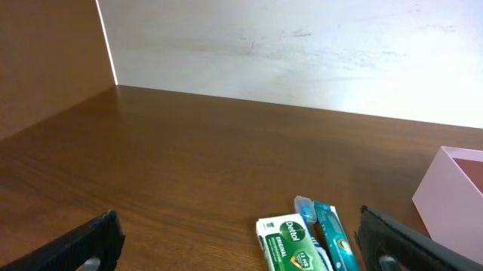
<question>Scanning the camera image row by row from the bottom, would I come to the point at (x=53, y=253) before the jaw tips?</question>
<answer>Yes.</answer>
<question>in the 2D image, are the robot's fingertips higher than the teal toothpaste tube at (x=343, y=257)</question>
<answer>Yes.</answer>
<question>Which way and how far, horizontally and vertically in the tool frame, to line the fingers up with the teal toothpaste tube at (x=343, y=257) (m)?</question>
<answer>It's 0.104 m right and 0.150 m down.</answer>
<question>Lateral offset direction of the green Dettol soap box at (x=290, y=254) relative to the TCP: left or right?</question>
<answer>Easy: right.</answer>
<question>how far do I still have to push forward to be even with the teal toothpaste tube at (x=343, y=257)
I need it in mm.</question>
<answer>That'd be 99 mm.</answer>
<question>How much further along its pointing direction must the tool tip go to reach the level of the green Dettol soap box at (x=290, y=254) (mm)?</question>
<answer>Estimated 94 mm.</answer>
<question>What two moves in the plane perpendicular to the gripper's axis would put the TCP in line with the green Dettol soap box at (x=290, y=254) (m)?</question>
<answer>You'd move 0.049 m right and 0.139 m down.</answer>
